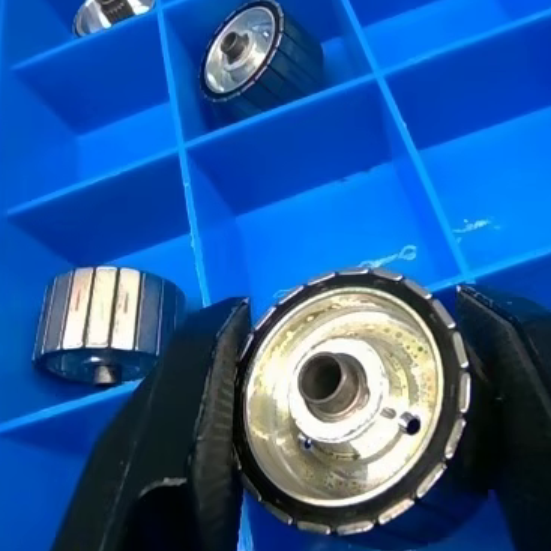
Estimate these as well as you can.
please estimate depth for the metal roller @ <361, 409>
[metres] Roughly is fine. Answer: 0.08 m
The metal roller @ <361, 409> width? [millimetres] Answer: 35 mm
